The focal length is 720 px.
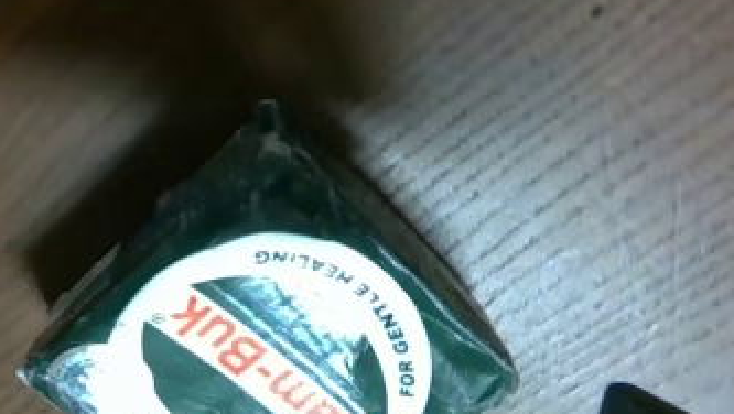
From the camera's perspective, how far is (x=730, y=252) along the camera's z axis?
15.5 centimetres

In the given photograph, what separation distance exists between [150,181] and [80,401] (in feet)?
0.136

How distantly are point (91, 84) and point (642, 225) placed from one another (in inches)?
4.23

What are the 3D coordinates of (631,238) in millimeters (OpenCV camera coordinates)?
(50, 6, 150)

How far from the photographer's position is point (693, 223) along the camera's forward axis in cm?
15.1

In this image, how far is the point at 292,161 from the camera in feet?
0.360

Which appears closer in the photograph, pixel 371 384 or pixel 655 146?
pixel 371 384

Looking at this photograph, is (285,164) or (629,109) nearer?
(285,164)

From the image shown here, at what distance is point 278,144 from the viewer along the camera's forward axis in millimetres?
110

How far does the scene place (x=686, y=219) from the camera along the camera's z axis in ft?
0.493

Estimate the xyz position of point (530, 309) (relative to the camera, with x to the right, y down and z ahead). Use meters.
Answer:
(0.032, 0.021, 0.153)

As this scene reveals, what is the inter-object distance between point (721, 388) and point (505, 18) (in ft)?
0.315

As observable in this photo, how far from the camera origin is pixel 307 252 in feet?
0.365

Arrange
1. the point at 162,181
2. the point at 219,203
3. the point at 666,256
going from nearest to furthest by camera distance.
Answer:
the point at 219,203 < the point at 162,181 < the point at 666,256

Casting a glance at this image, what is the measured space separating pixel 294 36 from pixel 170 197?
0.117 ft

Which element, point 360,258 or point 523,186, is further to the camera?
point 523,186

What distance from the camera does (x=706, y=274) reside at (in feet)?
0.511

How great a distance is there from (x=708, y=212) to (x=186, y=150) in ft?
0.329

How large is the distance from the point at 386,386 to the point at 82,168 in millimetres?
67

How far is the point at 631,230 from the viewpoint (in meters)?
0.149

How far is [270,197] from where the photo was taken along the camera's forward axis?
109 mm

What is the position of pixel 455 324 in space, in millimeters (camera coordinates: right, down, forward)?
(14, 19, 121)

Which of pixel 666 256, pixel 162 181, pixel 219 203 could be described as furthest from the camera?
pixel 666 256
